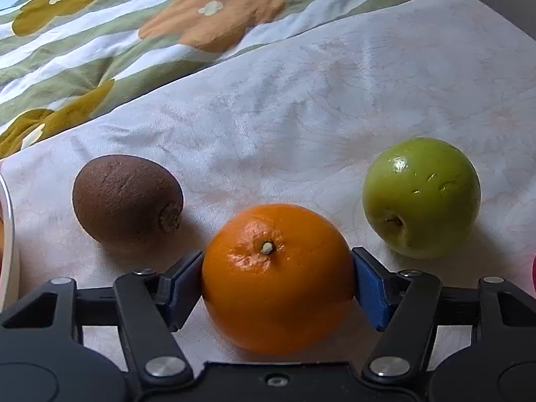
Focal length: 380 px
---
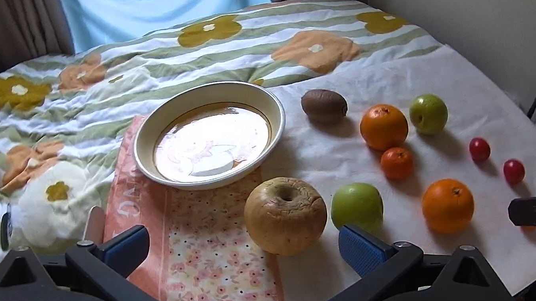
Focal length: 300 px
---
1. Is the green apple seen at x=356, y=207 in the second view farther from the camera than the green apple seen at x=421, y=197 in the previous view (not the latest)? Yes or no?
yes
